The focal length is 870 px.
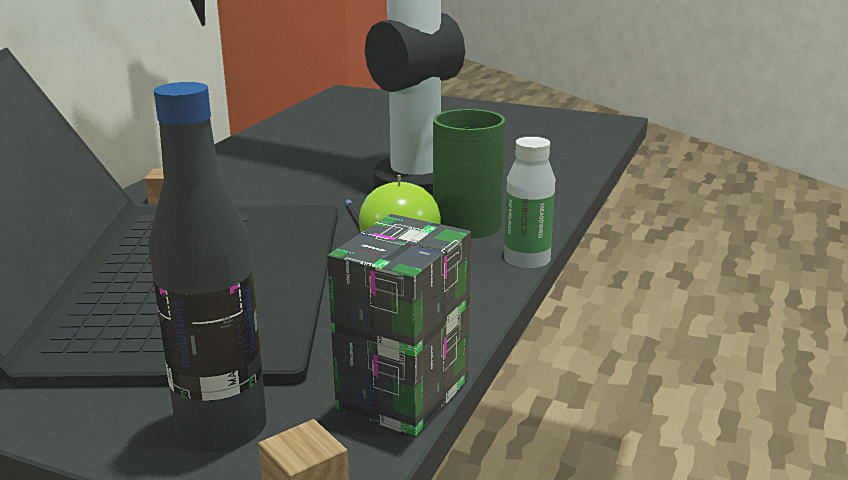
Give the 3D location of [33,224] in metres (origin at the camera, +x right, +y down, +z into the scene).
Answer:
(-0.331, -0.013, 0.738)

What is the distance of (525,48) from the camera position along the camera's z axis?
4393 millimetres

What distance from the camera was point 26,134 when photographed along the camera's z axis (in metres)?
0.797

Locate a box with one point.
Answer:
(400, 321)

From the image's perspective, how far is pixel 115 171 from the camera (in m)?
1.303

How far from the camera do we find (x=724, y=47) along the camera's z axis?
3.331 metres

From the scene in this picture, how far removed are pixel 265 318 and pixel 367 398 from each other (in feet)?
0.492

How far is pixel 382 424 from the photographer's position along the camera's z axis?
0.584 meters

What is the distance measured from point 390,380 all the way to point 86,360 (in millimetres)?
238

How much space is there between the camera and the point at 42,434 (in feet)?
1.899

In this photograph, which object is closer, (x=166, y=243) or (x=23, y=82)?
(x=166, y=243)

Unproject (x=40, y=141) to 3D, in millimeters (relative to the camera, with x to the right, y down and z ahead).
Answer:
(-358, -92, 812)

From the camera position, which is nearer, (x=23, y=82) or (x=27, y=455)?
(x=27, y=455)

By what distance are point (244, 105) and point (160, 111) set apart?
8.097 ft

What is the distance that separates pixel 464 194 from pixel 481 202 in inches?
0.76

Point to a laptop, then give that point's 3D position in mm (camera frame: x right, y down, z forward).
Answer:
(103,262), at (-291, 20, 790)

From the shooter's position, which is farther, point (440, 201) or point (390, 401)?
point (440, 201)

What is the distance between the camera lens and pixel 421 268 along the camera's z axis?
0.533 meters

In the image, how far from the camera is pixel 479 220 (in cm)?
85.7
